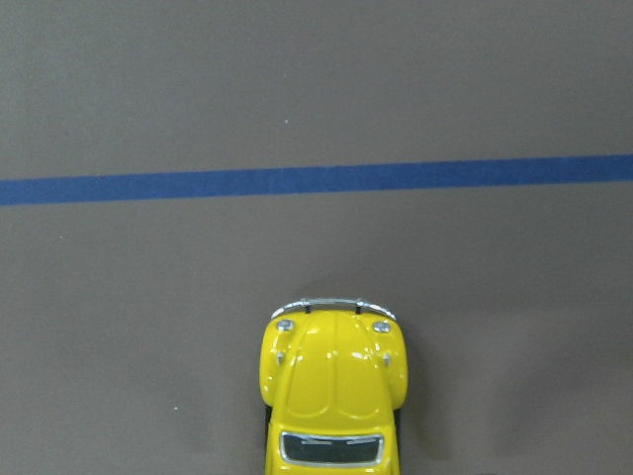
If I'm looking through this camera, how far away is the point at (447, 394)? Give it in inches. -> About 6.5 inches from the camera.
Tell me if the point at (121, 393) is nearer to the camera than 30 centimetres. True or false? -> True.
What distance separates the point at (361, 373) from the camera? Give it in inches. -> 5.6 inches from the camera.
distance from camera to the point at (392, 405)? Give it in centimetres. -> About 14.4 centimetres.
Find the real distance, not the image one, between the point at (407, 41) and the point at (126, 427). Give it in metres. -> ~0.178 metres
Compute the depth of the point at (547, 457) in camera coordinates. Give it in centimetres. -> Around 16.2 centimetres.
